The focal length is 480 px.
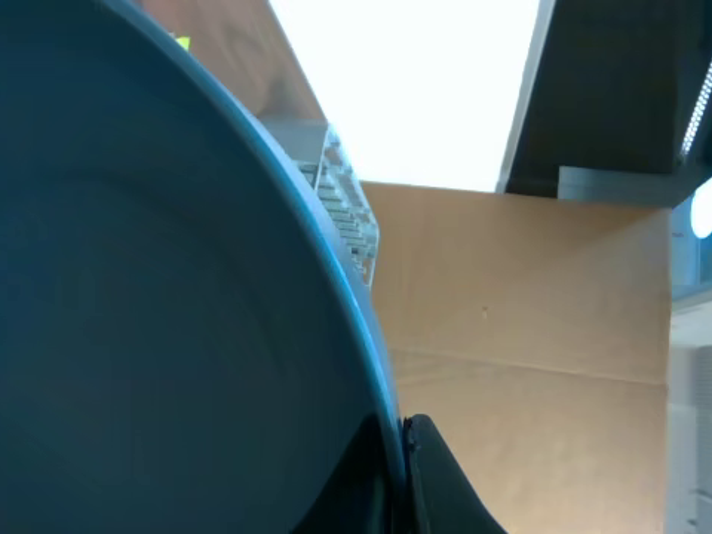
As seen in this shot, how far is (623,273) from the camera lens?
1.085m

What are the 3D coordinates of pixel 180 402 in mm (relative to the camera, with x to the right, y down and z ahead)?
(-46, 36, 130)

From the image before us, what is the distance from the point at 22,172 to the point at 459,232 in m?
1.116

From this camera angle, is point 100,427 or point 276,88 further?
point 276,88

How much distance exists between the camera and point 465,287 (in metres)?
1.156

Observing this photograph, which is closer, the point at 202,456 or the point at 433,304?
the point at 202,456

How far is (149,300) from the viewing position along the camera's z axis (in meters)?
0.128

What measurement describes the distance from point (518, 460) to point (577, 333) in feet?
1.051

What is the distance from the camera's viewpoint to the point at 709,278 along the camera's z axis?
2412 millimetres

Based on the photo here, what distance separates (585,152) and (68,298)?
1.271 m

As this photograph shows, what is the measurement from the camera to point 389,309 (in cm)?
117.7

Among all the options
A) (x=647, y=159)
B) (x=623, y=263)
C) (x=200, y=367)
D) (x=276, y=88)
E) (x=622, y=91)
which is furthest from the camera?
(x=647, y=159)

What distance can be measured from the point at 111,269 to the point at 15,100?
0.045m

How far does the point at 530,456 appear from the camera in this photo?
1051 mm

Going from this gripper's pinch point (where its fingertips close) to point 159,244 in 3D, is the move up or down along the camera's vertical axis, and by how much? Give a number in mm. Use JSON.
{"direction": "up", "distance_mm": 40}

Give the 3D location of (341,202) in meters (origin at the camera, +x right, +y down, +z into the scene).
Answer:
(-0.024, -0.117, 0.877)

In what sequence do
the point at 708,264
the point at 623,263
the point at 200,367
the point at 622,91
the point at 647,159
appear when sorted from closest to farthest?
the point at 200,367 → the point at 622,91 → the point at 623,263 → the point at 647,159 → the point at 708,264

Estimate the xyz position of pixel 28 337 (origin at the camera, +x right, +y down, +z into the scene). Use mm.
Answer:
(-90, 20, 139)

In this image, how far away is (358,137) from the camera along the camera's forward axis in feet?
3.389

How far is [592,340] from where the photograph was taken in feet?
3.511

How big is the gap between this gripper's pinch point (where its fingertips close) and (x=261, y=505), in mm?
53

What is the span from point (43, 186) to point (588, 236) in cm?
118.0

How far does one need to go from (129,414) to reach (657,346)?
118.0cm

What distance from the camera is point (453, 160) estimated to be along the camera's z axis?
1085 millimetres

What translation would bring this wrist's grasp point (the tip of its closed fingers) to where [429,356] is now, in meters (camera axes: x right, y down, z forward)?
(0.170, 0.179, 1.043)

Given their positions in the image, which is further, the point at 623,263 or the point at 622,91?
the point at 623,263

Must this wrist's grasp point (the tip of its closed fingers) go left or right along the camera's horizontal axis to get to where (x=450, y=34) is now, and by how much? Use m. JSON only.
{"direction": "right", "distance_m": 0.130}
